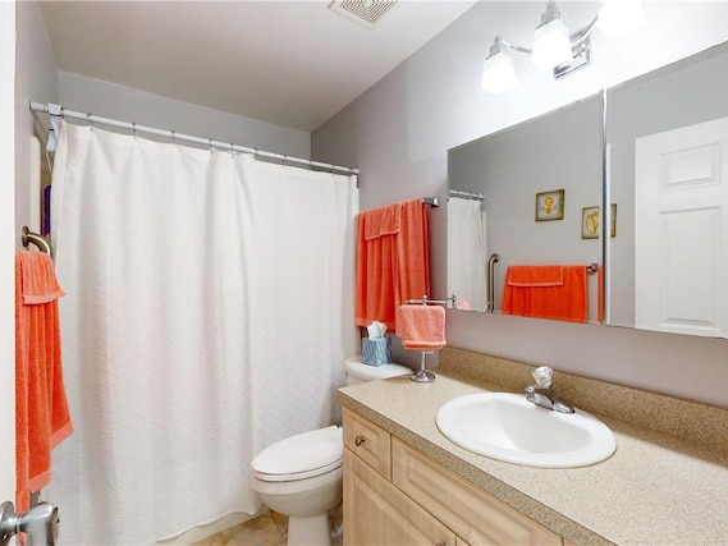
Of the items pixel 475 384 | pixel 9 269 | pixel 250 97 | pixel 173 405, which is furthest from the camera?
pixel 250 97

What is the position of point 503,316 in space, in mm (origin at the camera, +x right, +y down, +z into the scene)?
(550, 171, 1408)

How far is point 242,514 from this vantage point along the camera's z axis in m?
1.85

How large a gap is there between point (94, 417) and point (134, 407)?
0.48 ft

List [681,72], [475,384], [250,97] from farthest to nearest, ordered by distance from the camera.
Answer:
[250,97]
[475,384]
[681,72]

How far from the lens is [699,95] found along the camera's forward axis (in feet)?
2.92

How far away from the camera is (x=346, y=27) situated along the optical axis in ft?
5.41

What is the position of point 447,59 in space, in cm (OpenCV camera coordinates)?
(38, -97, 163)

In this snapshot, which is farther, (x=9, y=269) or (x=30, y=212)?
(x=30, y=212)

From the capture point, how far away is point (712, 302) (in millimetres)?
875

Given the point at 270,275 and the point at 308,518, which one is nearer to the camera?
the point at 308,518

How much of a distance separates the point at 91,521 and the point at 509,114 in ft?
7.85

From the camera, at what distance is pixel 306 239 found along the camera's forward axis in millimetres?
2054

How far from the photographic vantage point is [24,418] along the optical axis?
32.9 inches

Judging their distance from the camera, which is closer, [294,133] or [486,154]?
[486,154]

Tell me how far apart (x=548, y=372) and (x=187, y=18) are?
203cm

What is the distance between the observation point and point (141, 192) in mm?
1637

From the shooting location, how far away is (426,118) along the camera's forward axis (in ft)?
5.71

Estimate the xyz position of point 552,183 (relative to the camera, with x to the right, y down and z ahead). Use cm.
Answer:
(64, -31, 122)

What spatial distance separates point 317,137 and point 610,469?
2.60m

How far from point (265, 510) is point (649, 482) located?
72.4 inches

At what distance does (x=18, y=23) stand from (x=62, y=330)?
1108 millimetres

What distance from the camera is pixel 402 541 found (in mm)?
1038
